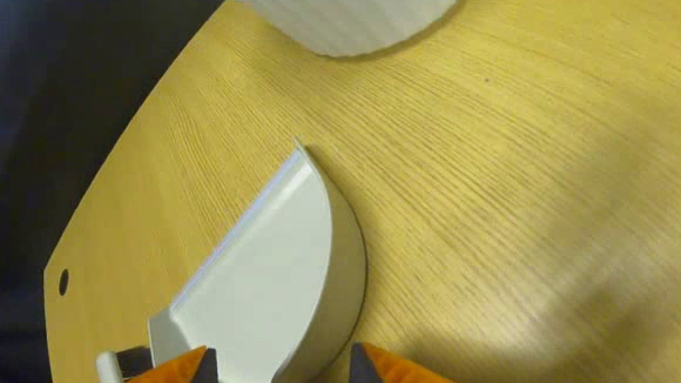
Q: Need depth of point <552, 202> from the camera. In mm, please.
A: 167
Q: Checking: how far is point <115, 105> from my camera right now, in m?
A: 0.533
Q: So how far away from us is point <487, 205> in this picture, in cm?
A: 18.6
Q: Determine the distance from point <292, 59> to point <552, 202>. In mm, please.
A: 259
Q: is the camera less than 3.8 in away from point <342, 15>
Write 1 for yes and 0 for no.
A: 0
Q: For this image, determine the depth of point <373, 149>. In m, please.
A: 0.240
